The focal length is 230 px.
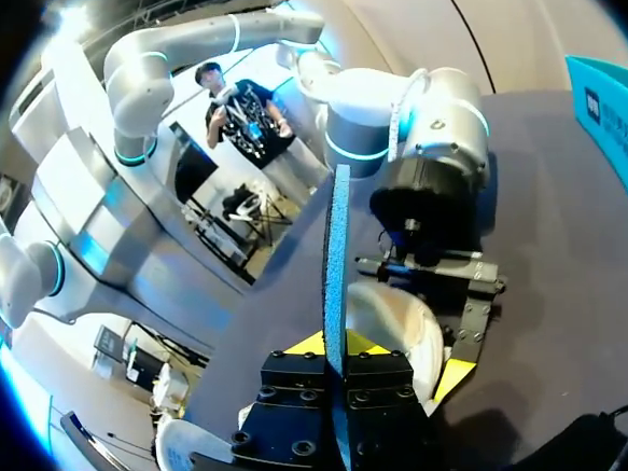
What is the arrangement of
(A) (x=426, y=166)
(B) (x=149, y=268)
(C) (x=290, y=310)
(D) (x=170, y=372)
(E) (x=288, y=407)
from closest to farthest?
(E) (x=288, y=407) < (A) (x=426, y=166) < (C) (x=290, y=310) < (B) (x=149, y=268) < (D) (x=170, y=372)

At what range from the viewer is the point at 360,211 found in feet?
1.259

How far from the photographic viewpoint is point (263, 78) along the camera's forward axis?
1799 millimetres

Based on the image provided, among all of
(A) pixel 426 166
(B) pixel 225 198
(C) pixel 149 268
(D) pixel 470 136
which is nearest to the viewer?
(A) pixel 426 166

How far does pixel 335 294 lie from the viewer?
8.2 cm

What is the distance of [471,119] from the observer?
6.67 inches

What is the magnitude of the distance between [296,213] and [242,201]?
0.609 meters

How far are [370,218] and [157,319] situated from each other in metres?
0.690

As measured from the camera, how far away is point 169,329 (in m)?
0.587

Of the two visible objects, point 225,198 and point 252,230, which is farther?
point 252,230

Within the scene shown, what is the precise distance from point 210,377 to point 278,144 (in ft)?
4.805

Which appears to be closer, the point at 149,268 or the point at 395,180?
the point at 395,180

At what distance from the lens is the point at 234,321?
15.41 inches

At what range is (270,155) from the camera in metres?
1.515

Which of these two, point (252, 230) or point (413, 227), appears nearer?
point (413, 227)

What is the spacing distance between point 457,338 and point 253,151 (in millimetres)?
1592

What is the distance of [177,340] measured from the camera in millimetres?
611

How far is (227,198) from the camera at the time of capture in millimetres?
2335

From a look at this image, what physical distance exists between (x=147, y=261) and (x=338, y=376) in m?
0.636

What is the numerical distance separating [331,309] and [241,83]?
73.40 inches

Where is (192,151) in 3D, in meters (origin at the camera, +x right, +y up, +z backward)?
(-1.417, 0.968, -2.218)

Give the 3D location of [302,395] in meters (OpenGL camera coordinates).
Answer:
(-0.006, -0.055, -0.065)

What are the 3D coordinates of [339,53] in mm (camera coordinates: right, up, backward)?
(153, 1435, -1351)
